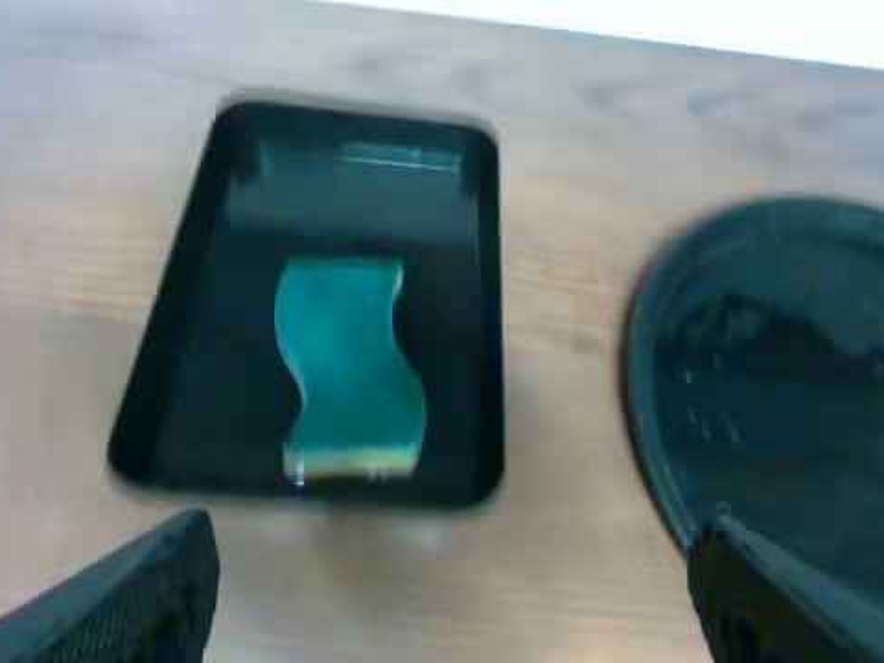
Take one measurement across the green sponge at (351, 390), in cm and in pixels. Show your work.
Actual span: about 12.5 cm
Endpoints: (344, 259), (356, 478)
Span in the image = sqrt((356 - 344)^2 + (478 - 259)^2) = 219 px
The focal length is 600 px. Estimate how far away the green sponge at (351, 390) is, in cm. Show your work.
Distance from the camera = focal length * actual span / span in the image = 600 * 12.5 / 219 = 34.2 cm
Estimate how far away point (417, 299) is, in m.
0.378
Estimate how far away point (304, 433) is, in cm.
29.9
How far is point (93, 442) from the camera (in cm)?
31.1
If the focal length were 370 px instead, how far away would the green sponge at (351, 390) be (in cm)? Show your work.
Distance from the camera = focal length * actual span / span in the image = 370 * 12.5 / 219 = 21.1 cm
